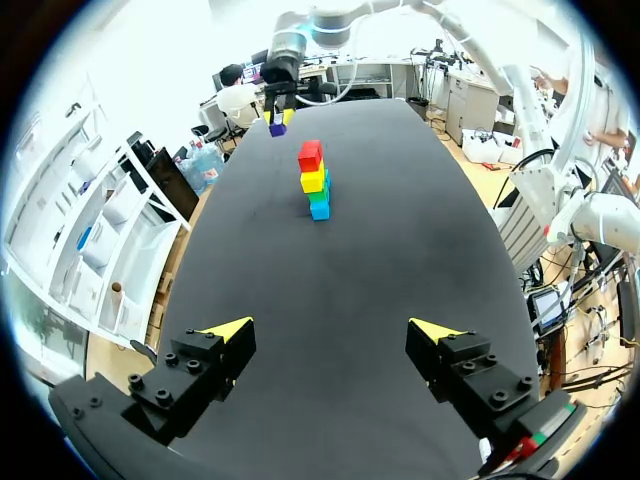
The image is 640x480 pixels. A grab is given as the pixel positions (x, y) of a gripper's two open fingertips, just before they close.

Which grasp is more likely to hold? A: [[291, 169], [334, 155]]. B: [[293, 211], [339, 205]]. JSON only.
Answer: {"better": "A", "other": "misses"}

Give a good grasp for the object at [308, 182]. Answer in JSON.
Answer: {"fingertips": [[296, 170], [326, 166]]}

